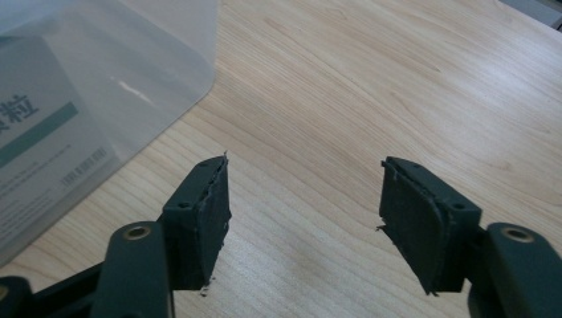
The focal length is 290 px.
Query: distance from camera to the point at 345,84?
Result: 21.1 cm.
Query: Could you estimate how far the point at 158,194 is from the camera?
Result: 14.5 cm.
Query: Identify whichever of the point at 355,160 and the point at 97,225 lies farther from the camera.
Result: The point at 355,160.
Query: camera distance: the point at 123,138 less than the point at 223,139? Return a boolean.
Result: True
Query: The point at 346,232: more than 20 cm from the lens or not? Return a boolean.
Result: False
